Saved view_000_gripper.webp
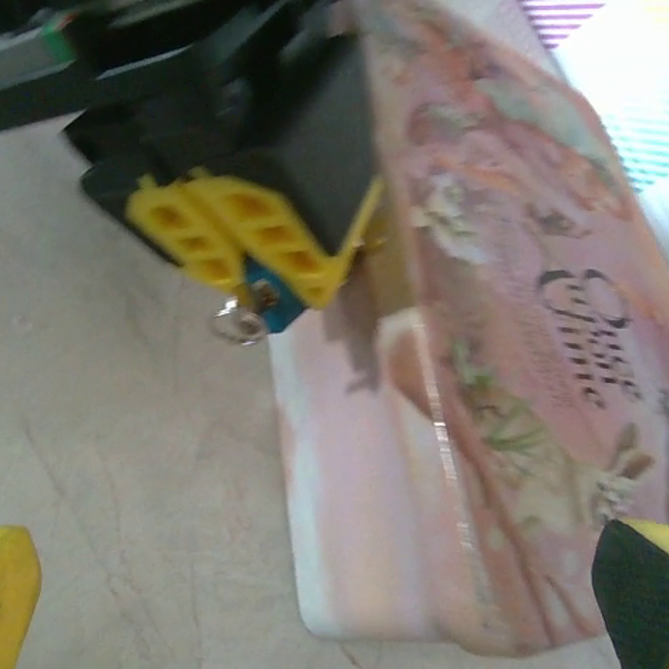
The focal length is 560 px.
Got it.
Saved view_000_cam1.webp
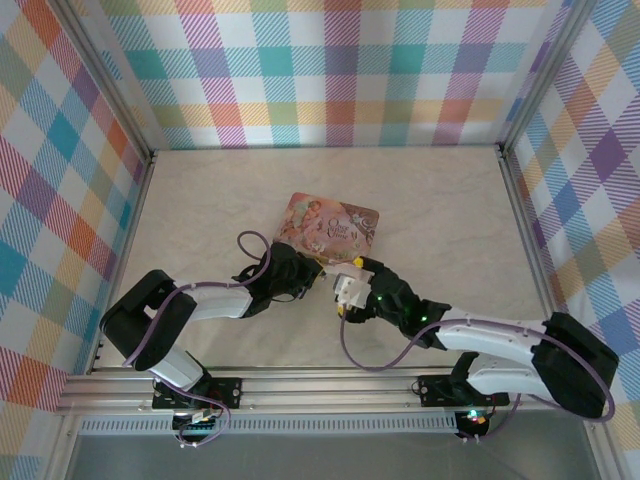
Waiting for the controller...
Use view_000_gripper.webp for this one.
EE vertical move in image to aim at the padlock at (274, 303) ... up
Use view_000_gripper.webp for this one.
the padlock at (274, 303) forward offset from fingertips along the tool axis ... 7.8 centimetres
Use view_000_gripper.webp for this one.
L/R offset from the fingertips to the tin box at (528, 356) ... right by 6.7 centimetres
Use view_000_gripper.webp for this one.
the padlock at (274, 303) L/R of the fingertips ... left
